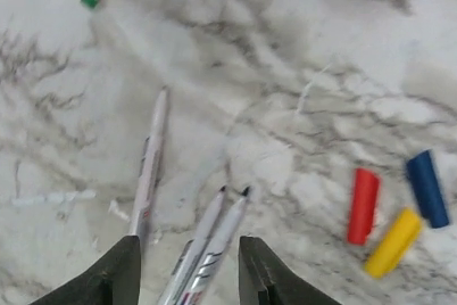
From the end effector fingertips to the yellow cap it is 14.4 centimeters.
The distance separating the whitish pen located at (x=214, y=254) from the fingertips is 11.8 centimeters.
